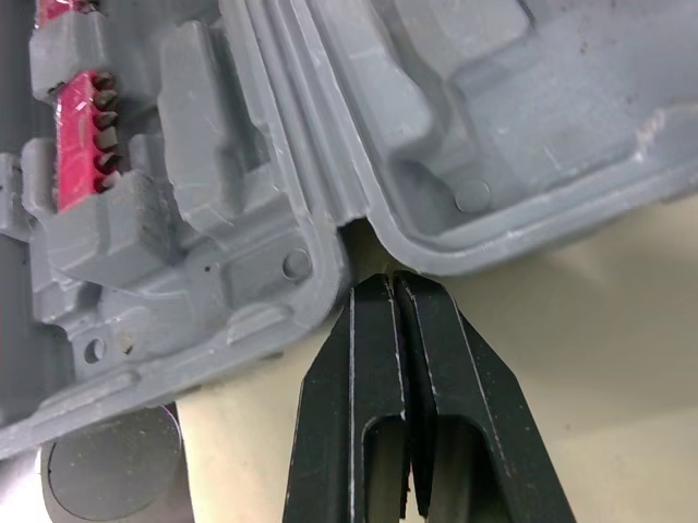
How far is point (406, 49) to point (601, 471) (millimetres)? 107
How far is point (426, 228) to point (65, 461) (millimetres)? 202
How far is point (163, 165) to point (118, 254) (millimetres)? 35
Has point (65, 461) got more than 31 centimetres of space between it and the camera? no
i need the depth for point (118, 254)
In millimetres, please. 116
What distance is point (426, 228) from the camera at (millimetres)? 92
